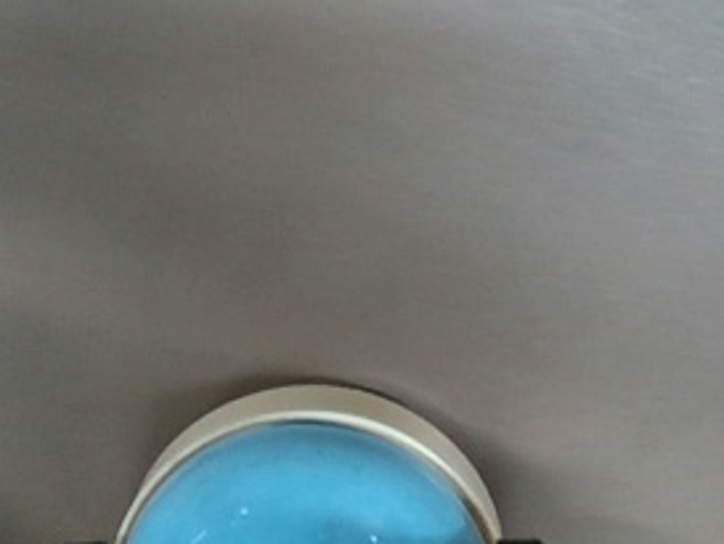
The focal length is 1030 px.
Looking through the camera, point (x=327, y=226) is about 167 mm away.
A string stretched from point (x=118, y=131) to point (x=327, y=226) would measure 37 mm.
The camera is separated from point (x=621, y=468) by 177 mm.
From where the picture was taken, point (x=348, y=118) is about 163 mm away.
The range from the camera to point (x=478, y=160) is 164 mm.
